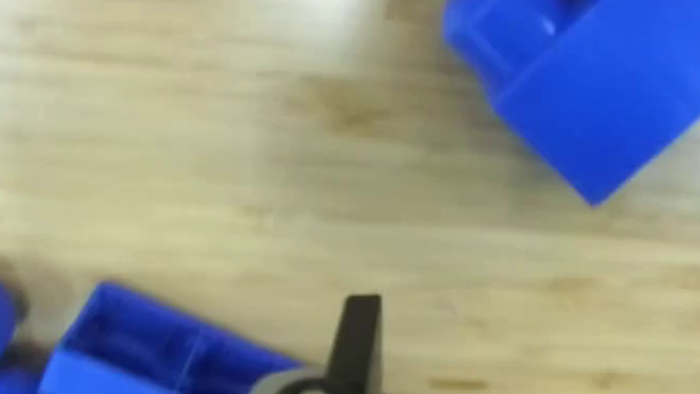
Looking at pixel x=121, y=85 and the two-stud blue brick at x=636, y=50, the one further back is pixel x=121, y=85.
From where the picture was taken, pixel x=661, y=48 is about 0.157 metres away.
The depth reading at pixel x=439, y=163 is 0.214 metres.
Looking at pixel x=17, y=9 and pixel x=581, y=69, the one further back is pixel x=17, y=9.
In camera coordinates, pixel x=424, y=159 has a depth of 0.214 metres.
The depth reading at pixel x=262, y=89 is 0.209 metres.
